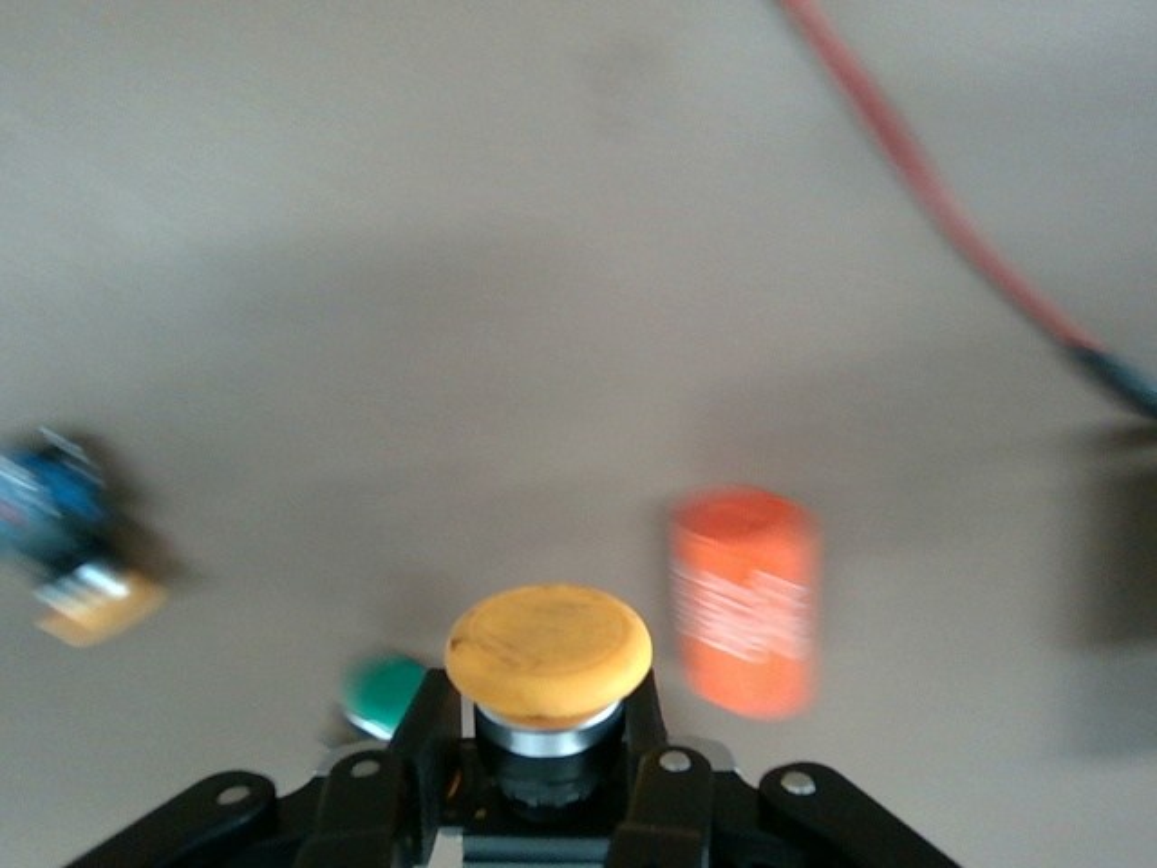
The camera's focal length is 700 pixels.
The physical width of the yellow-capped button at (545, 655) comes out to 0.038m.
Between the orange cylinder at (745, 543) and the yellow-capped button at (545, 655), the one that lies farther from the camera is the orange cylinder.
